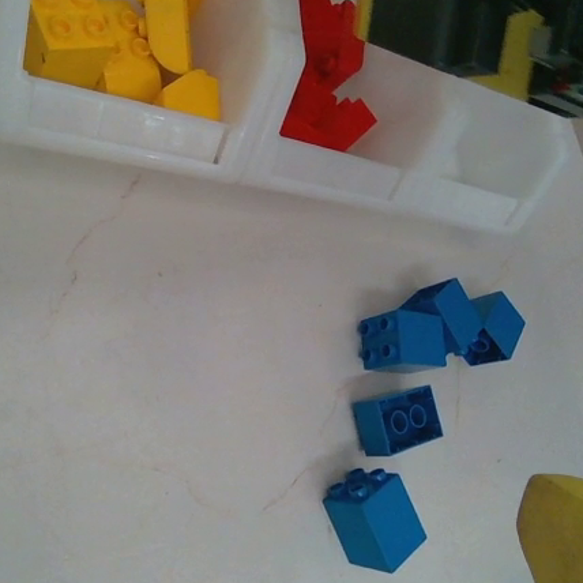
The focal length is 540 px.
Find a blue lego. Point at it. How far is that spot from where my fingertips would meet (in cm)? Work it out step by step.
Where the fingertips would meet: at (249, 504), depth ≈ 9.4 cm
Blue lego: at (371, 511), depth ≈ 26.7 cm
Ahead = object depth - fingertip depth = 26.7 - 9.4 = 17.3 cm
Right of the fingertips ≈ 6.4 cm
Down from the fingertips ≈ 6.8 cm
Distance = sqrt(ahead^2 + right^2 + down^2) = sqrt(17.3^2 + 6.4^2 + 6.8^2) = 19.7 cm
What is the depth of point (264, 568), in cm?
26.4
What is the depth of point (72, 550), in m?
0.223
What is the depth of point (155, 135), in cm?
24.7
